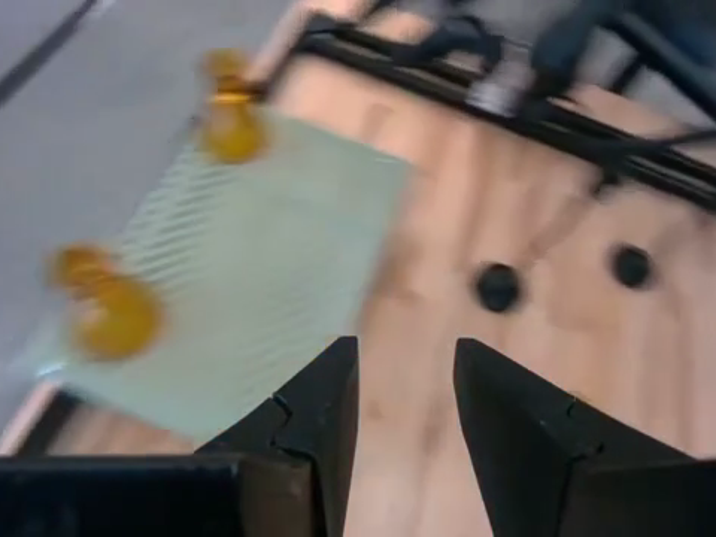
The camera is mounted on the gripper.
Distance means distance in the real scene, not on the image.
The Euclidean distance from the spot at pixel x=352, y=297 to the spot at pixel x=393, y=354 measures 15.3 cm.
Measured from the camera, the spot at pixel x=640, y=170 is 73.2 cm away.
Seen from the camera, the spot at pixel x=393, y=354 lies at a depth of 54.9 cm.
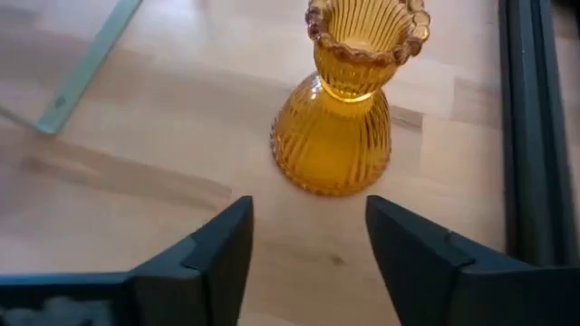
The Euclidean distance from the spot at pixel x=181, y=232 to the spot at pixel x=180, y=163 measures 4.0 cm.
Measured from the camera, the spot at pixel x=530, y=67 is 17.7 cm away.
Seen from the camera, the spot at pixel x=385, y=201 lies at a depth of 9.9 cm.
